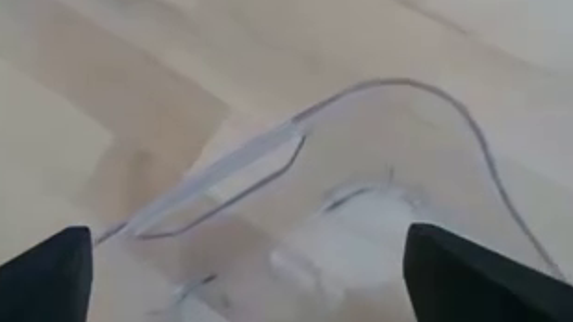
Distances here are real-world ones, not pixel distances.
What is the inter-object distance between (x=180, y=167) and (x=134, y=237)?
4.6 centimetres

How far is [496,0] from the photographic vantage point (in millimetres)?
325

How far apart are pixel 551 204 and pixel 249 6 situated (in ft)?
0.606

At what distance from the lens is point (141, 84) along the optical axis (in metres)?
0.340

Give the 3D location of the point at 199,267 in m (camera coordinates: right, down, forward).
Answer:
(-0.046, 0.055, 0.312)

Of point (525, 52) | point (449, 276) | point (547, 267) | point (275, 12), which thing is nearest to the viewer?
point (449, 276)

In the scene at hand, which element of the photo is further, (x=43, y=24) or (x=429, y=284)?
(x=43, y=24)

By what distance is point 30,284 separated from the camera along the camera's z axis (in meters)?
0.076

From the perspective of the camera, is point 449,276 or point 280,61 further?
point 280,61

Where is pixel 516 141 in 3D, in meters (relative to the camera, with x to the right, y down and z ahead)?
(0.109, -0.010, 0.308)

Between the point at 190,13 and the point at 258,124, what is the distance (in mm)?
81

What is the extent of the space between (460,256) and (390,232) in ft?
0.696

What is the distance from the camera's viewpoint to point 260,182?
1.044 feet

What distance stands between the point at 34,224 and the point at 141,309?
0.082m

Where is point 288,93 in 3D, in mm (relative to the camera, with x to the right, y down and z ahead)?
(0, -37, 328)

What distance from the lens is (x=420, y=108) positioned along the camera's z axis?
317 millimetres

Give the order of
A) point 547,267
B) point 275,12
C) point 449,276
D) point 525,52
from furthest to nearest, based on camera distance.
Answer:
point 275,12 > point 525,52 > point 547,267 > point 449,276

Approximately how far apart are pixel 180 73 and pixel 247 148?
0.061 meters

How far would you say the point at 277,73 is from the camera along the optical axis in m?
0.331

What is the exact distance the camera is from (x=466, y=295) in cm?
9.2

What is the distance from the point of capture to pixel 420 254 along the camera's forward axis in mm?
107

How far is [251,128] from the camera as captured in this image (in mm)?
326

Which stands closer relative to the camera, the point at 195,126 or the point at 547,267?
the point at 547,267
